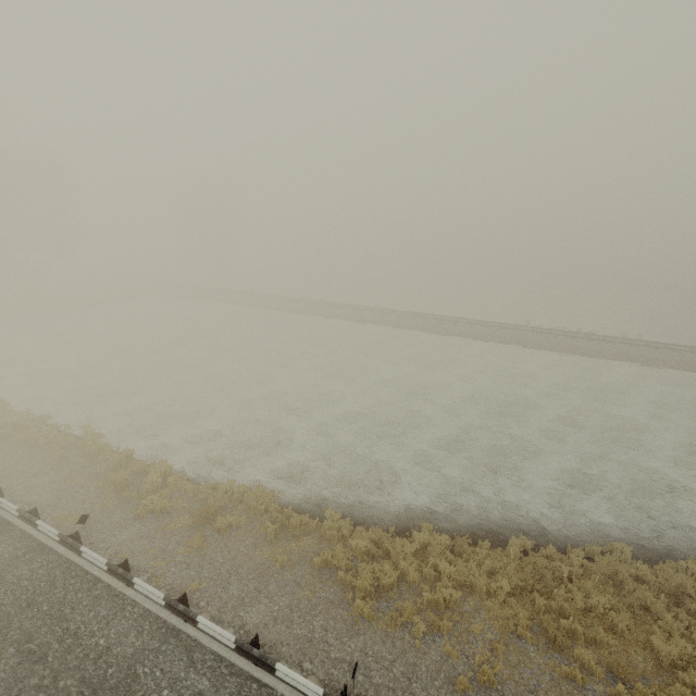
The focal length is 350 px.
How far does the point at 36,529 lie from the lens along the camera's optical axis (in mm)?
10453

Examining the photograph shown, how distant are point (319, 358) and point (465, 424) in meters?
13.1

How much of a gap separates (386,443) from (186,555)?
922 centimetres

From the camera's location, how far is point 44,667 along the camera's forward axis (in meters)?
7.11

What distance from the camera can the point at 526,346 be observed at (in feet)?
98.8

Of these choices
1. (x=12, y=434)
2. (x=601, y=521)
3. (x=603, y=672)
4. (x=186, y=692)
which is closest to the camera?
(x=186, y=692)

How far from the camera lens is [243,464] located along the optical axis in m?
14.4

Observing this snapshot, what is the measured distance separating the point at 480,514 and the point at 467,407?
8.57 metres

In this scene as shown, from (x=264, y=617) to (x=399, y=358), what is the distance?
2138 cm

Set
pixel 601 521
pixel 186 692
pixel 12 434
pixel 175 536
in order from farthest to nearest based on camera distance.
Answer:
1. pixel 12 434
2. pixel 601 521
3. pixel 175 536
4. pixel 186 692

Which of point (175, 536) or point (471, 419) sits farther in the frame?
point (471, 419)

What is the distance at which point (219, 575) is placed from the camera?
9.34 m

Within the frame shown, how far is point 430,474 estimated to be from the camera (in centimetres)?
1420

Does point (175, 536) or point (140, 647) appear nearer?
point (140, 647)

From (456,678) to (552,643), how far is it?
2396 mm

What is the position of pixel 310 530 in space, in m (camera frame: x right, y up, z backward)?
(-1.18, -5.72, -10.93)

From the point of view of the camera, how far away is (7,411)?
54.3ft

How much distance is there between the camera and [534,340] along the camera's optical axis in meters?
30.2

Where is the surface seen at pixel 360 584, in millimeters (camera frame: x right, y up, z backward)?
(320, -6048, -8898)

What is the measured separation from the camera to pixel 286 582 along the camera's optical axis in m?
9.23

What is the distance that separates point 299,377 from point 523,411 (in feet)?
45.5
